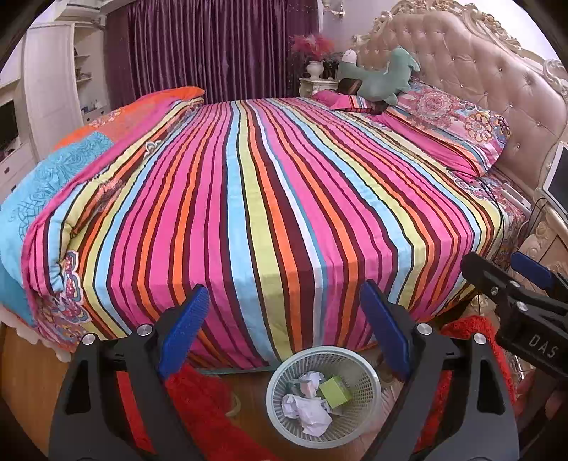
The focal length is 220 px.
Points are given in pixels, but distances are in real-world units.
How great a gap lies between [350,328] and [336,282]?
15.7 cm

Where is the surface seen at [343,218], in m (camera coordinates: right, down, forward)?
(0.105, -0.021, 0.377)

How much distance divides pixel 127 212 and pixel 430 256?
0.64m

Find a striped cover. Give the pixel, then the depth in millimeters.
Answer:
(270, 198), 423 millimeters

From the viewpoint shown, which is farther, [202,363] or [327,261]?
[202,363]

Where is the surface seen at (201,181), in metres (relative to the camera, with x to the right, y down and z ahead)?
(-0.195, -0.115, 0.479)

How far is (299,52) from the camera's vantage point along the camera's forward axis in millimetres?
1710

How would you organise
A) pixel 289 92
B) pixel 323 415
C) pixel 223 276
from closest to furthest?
pixel 223 276 < pixel 323 415 < pixel 289 92

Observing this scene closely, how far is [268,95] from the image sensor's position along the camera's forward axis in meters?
2.58

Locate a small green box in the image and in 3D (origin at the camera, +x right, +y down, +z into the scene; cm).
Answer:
(335,391), at (13.2, 41.4, 43.8)

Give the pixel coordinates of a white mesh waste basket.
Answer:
(362, 421)

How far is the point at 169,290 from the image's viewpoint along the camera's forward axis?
0.951ft

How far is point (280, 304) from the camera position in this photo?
32.7 centimetres

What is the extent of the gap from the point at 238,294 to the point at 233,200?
0.627ft

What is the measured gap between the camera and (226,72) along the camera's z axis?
2.25 meters

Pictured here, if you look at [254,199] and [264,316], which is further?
[254,199]

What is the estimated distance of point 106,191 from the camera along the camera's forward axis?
0.43 metres

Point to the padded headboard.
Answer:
[479, 70]

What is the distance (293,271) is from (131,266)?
27.2 centimetres

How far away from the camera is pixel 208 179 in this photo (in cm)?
48.5

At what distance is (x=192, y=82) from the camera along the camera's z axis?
2.23m

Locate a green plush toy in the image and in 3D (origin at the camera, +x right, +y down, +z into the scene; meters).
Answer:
(383, 76), at (0.566, -0.873, 0.913)
